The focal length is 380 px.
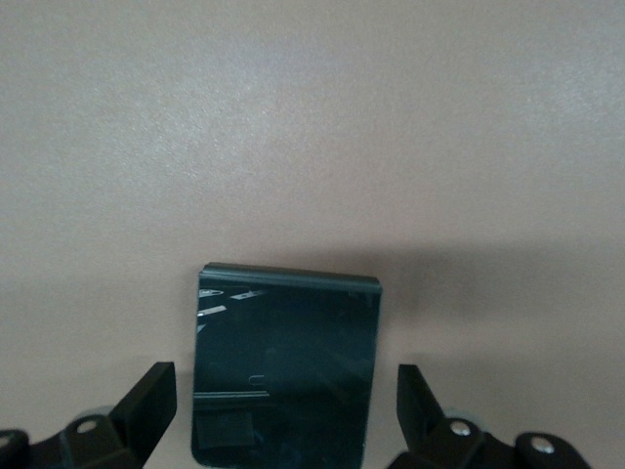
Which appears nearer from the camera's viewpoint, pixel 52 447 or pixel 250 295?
pixel 52 447

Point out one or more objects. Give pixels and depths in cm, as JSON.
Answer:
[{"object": "phone", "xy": [285, 366], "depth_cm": 15.3}]

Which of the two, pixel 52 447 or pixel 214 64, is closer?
pixel 52 447

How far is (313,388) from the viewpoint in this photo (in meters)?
0.15

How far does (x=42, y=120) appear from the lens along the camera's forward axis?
0.16 meters

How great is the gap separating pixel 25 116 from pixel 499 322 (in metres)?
0.22

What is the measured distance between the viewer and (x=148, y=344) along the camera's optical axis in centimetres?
16.9

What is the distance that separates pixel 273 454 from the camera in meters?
0.16

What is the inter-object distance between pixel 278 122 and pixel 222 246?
0.06m

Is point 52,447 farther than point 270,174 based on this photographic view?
No

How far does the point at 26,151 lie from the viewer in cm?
16.1

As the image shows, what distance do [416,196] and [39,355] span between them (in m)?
0.18

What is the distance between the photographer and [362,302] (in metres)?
0.15

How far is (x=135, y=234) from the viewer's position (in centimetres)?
16.4

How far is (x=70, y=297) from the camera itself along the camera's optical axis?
166 mm

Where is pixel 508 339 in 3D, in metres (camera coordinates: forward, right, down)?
(0.166, 0.086, 0.046)

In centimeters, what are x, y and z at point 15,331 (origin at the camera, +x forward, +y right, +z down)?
(16.8, -13.5, 4.3)

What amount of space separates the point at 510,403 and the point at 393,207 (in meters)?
0.10
